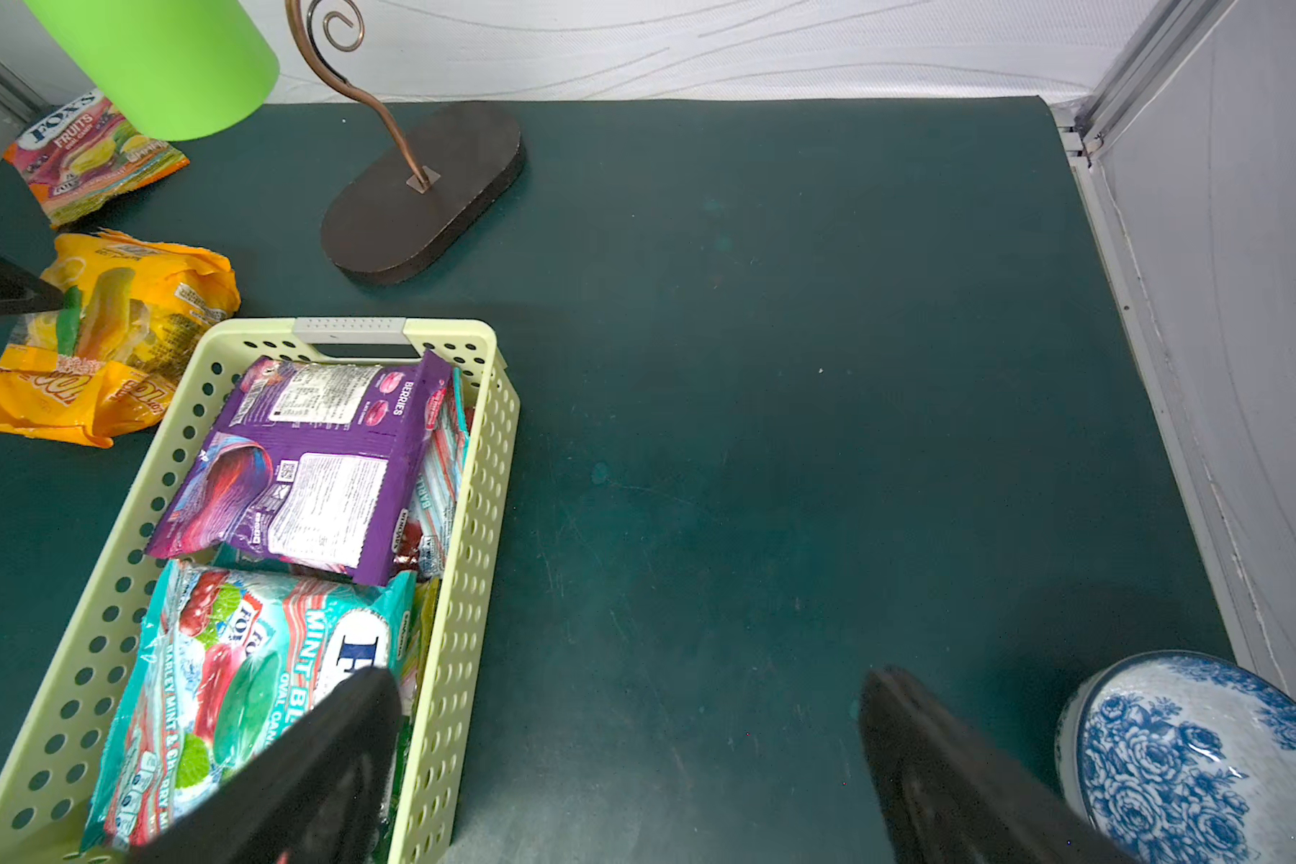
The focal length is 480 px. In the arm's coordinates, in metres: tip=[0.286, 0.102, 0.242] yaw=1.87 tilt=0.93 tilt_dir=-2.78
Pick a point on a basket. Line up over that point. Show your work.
Basket: at (79, 700)
Going straight down, the gripper lands at: (653, 685)
Offset right in the image ≈ -0.311 m
Offset up in the image ≈ -0.010 m
Image right, in the arm's axes = (cos(yaw), sin(yaw)) = (cos(1.87), sin(1.87)) = (-0.295, 0.956)
Image up, in the arm's axes = (-sin(yaw), cos(yaw)) = (-0.956, -0.295)
Move = offset right * image right + offset up * image up = -0.311 * (-0.295, 0.956) + (-0.010) * (-0.956, -0.295) = (0.101, -0.294) m
Goal = tip + move = (0.286, 0.102) + (0.101, -0.294) = (0.387, -0.192) m
Length of the move = sqrt(0.101^2 + (-0.294)^2) = 0.311 m
Lined up before the move (within 0.02 m)? 0.311 >= 0.02, so no
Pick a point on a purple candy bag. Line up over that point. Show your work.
Purple candy bag: at (299, 481)
Going straight down, the gripper lands at: (653, 685)
Offset right in the image ≈ -0.215 m
Offset up in the image ≈ 0.103 m
Image right, in the arm's axes = (cos(yaw), sin(yaw)) = (cos(1.87), sin(1.87)) = (-0.295, 0.956)
Image up, in the arm's axes = (-sin(yaw), cos(yaw)) = (-0.956, -0.295)
Move = offset right * image right + offset up * image up = -0.215 * (-0.295, 0.956) + 0.103 * (-0.956, -0.295) = (-0.035, -0.236) m
Goal = tip + move = (0.286, 0.102) + (-0.035, -0.236) = (0.251, -0.134) m
Length of the move = sqrt((-0.035)^2 + (-0.236)^2) = 0.239 m
Lined up before the move (within 0.02 m)? 0.239 >= 0.02, so no
